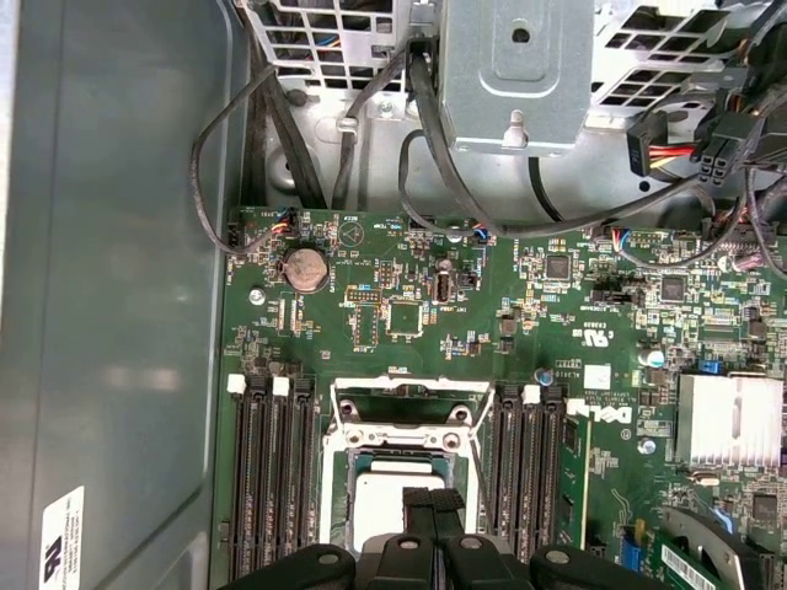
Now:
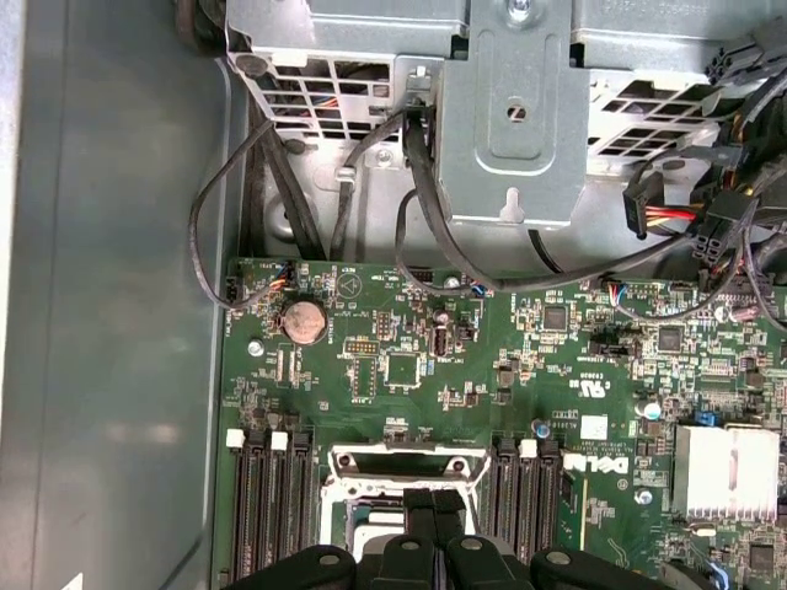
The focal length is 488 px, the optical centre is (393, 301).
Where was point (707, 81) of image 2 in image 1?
[713, 5]
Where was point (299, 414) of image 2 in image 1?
[300, 363]
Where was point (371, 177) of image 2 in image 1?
[373, 128]
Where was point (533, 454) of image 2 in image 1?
[536, 400]
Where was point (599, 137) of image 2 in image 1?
[602, 81]
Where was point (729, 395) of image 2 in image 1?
[733, 344]
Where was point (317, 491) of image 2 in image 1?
[319, 440]
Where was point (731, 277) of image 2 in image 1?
[734, 225]
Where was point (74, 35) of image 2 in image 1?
out of view
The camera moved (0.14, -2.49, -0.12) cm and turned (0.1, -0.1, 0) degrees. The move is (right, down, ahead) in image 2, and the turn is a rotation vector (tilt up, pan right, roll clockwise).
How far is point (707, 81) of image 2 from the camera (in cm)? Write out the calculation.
Match in image 1: (713, 5)
Lens distortion: small
Corrected for the turn = (713, 5) rotated by (-0.1, 0.1, 0) degrees = (714, 6)
Shift in y = 6 - 81 = -75 px
Pixels from centre = 6 - 301 = -295 px
Depth = (focal length * move down - pixels from centre * move ahead) / shift = (488 * (-2.49) - (-295) * (-0.12)) / (-75) = (-1215.12 - 35.4) / (-75) = -1250.52 / (-75) = 16.7 cm
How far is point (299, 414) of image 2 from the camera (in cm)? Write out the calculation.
Match in image 1: (300, 363)
Lens distortion: small
Corrected for the turn = (300, 363) rotated by (-0.1, 0.1, 0) degrees = (301, 364)
Shift in y = 364 - 414 = -50 px
Pixels from centre = 364 - 301 = 63 px
Depth = (focal length * move down - pixels from centre * move ahead) / shift = (488 * (-2.49) - 63 * (-0.12)) / (-50) = (-1215.12 - (-7.56)) / (-50) = -1207.56 / (-50) = 24.2 cm
